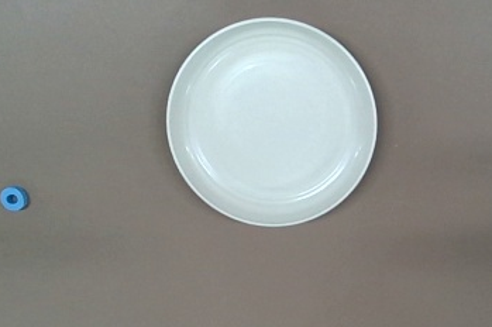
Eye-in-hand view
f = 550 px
the plate z distance from camera (meters) ... 0.534
the plate width estimate (meters) ... 0.198
